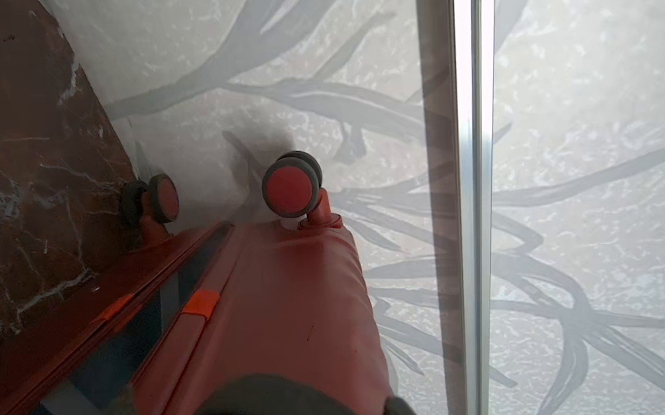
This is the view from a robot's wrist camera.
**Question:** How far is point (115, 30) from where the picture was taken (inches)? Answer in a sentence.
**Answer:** Point (115, 30) is at a depth of 14.5 in.

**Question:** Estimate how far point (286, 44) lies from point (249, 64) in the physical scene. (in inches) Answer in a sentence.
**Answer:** The estimated distance from point (286, 44) to point (249, 64) is 1.7 in.

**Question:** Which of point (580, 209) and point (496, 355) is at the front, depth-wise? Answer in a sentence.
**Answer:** Comparing point (580, 209) with point (496, 355), the nearer to the camera is point (580, 209).

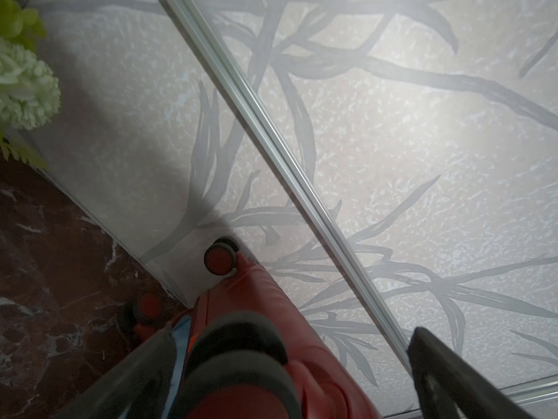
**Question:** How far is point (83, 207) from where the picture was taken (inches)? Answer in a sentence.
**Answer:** Point (83, 207) is at a depth of 18.9 in.

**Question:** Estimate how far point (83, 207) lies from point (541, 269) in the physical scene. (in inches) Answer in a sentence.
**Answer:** The estimated distance from point (83, 207) to point (541, 269) is 36.5 in.

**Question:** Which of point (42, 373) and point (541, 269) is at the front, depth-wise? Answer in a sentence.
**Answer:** Comparing point (42, 373) with point (541, 269), the nearer to the camera is point (42, 373).

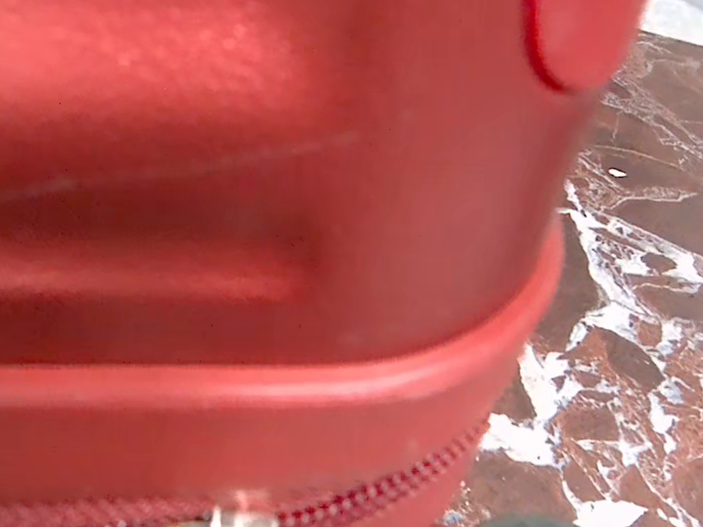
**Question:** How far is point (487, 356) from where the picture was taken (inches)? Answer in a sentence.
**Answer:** Point (487, 356) is at a depth of 3.1 in.

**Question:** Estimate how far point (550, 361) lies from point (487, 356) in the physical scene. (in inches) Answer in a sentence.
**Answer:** The estimated distance from point (550, 361) to point (487, 356) is 8.8 in.

